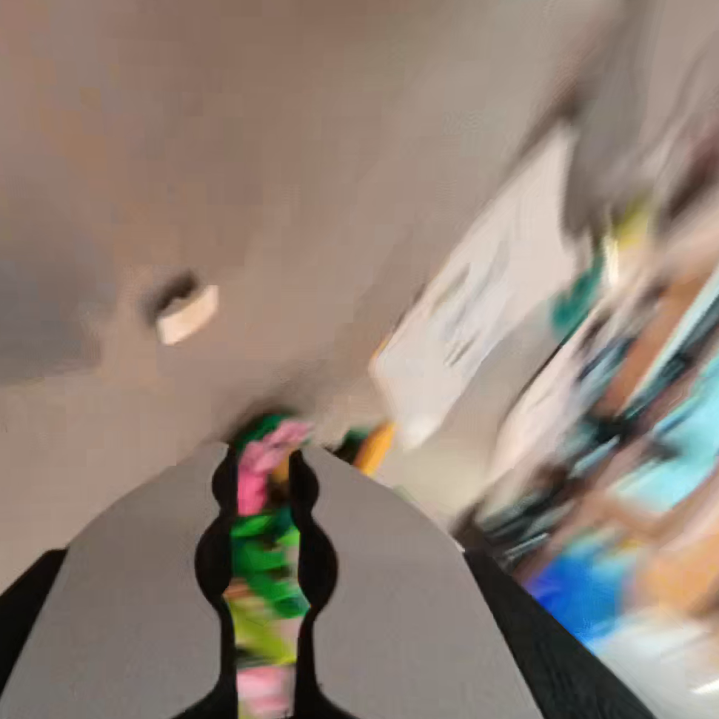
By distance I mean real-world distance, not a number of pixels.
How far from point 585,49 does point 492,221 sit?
2.54 inches

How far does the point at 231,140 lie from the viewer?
14.0cm

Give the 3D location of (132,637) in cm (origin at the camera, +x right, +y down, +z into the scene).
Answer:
(-3.0, 3.7, 7.0)

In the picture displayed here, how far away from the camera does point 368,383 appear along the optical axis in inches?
10.35

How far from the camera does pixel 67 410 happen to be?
130mm

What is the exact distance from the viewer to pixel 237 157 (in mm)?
144

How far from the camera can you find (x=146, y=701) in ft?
0.199

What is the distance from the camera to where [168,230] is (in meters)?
0.135

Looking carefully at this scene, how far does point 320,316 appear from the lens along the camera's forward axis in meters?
0.205

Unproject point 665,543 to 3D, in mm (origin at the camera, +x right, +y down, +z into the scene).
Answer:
(259, 164, 537)

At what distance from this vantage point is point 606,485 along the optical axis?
213.6 centimetres

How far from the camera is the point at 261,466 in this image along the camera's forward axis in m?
0.191

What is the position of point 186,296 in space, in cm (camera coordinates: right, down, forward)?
(-4.3, -1.4, 14.8)
